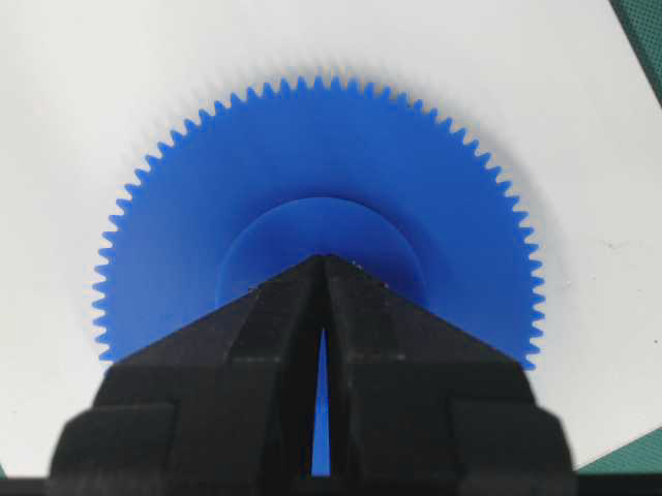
Query: What's the depth to point column 475, row 118 (cm)? Leave out the unit.
Result: 18.3
Query: Is point column 193, row 48 more distant from the camera than 10 centimetres? (yes/no)
Result: Yes
Query: Would you say point column 276, row 36 lies more than 45 centimetres from where the camera is? (yes/no)
Result: No
Query: How much distance separates the camera from point column 399, row 22 (cm)? Leave out the unit.
Result: 18.3
Query: How far into the scene is point column 20, row 439, counting from the camera (cm)? Leave out the unit.
Result: 19.6
Query: From the camera's point of view, is point column 543, row 237 more than 8 centimetres away? (yes/no)
Result: Yes
Query: Compute the depth of point column 519, row 98 in camera coordinates. Report lengths in cm. Leave out the unit.
Result: 18.2
